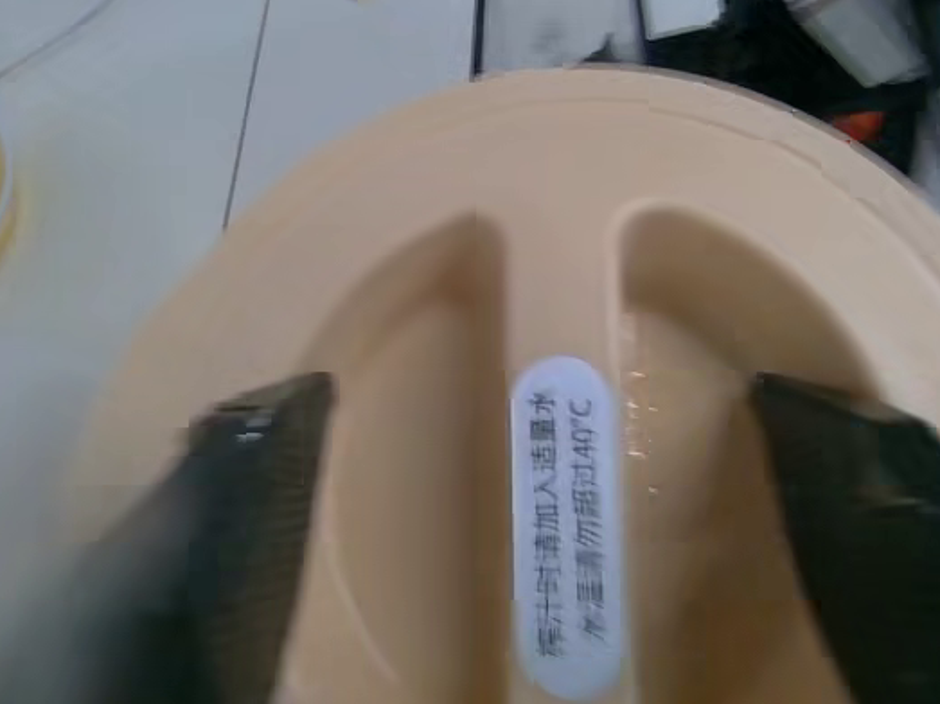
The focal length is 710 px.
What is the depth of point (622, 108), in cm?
10.8
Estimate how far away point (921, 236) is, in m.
0.101
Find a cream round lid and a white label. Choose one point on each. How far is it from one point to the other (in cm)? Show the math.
Cream round lid: at (597, 243), depth ≈ 10.0 cm
White label: at (567, 501), depth ≈ 8.1 cm
Offset in the image plane ≈ 3.3 cm
Depth offset = 10.0 − 8.1 = 1.9 cm
Total distance = √(offset in the image plane² + depth offset²) = √(3.3² + 1.9²) = 3.8 cm
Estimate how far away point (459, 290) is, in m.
0.111
